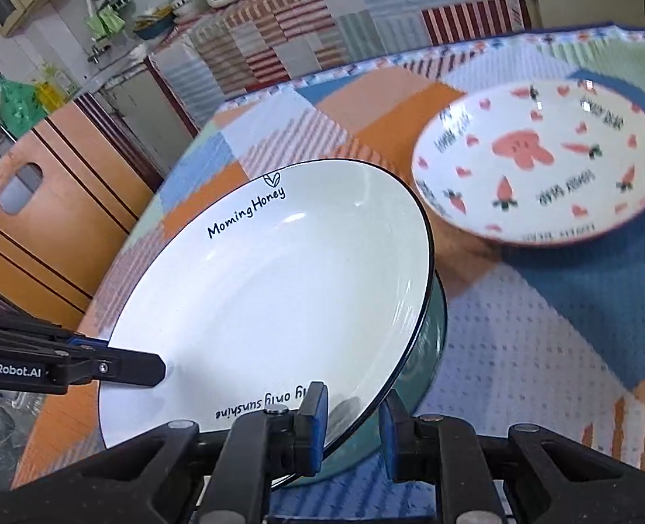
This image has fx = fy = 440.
Need depth of the rabbit-and-carrot plate at column 537, row 162 from the camera.
(A) 0.148m
(B) 0.034m
(C) 0.309m
(D) 0.070m
-> (C)
Need depth of the cloth at column 543, row 326 from the camera.
(A) 0.444m
(B) 0.126m
(C) 0.236m
-> (C)
Need depth of the point at column 630, row 438 from the camera.
(A) 0.016m
(B) 0.036m
(C) 0.078m
(D) 0.170m
-> (D)
Need depth of the point at column 597, row 197 from the camera.
(A) 0.477m
(B) 0.145m
(C) 0.080m
(D) 0.263m
-> (D)
Need depth of the point at column 178, row 79 from the camera.
(A) 3.437m
(B) 7.541m
(C) 1.567m
-> (C)
